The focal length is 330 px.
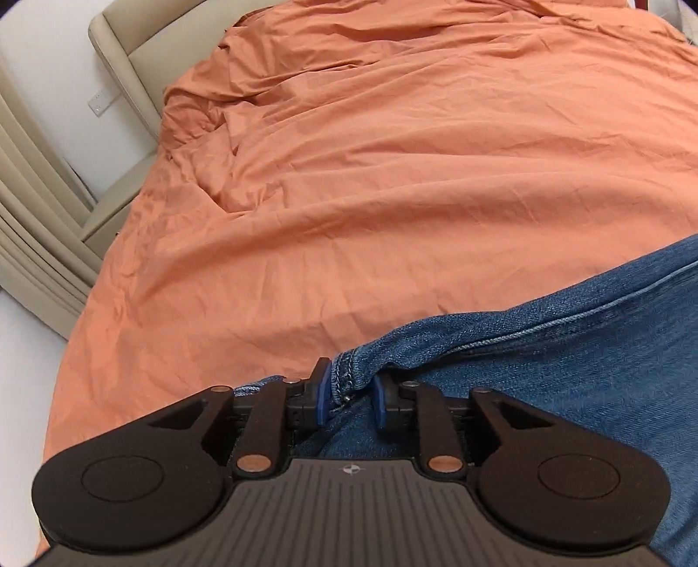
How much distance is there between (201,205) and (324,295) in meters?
0.26

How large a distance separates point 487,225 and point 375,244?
0.274 ft

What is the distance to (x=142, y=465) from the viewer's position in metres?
0.05

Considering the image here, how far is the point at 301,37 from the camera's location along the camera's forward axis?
1.787ft

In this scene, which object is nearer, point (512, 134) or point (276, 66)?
point (512, 134)

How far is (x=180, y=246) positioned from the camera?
29.6 cm

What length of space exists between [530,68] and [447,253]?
0.40 meters

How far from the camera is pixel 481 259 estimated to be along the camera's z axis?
20.3cm

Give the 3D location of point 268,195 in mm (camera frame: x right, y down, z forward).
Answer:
(-90, -103, 339)

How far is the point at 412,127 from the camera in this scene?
0.32 meters

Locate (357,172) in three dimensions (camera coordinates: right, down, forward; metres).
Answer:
(0.007, -0.111, 0.296)

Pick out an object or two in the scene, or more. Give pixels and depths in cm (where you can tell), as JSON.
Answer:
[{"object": "creased orange bed cover", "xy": [371, 175], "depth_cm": 28.7}, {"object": "blue denim pants", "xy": [567, 349]}]

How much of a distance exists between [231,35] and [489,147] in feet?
2.60

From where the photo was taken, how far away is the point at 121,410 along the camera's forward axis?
22.3 cm

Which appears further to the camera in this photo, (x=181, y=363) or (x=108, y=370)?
(x=108, y=370)

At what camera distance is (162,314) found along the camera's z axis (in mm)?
270

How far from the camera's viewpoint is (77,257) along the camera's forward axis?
2.912 ft

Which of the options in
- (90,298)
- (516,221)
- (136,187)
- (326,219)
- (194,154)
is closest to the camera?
(516,221)
